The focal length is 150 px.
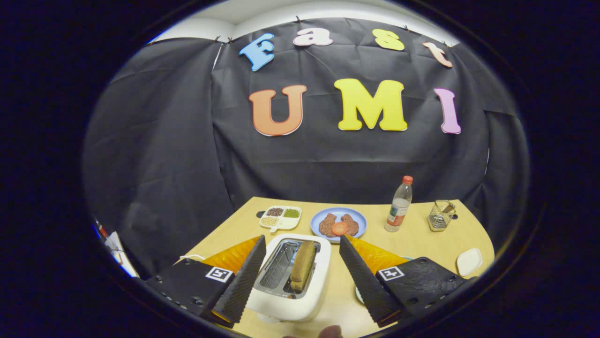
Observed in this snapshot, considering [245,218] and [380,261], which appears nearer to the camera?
[380,261]

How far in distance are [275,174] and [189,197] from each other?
54.9 centimetres

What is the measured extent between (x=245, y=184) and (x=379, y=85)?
1041mm

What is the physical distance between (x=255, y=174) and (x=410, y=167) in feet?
2.98

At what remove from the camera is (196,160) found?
0.69 metres

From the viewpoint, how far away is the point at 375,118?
0.66m

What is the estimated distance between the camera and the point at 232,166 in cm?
89.4

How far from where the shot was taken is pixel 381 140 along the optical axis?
68.7 centimetres

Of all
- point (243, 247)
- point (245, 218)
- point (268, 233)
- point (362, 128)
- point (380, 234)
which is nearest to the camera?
point (243, 247)

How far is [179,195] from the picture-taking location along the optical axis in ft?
1.96

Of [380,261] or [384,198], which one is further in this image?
[384,198]

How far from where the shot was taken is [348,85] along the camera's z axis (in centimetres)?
63.1

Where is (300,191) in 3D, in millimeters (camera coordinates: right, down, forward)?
(-25, 132, 878)

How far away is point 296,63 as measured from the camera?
640mm

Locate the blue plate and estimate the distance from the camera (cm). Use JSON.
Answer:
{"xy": [338, 224], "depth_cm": 51.5}

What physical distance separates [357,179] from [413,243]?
493mm

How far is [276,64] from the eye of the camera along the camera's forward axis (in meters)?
0.66

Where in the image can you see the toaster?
(290, 277)

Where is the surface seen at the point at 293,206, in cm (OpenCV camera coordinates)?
(-5.5, 19.0, 71.5)
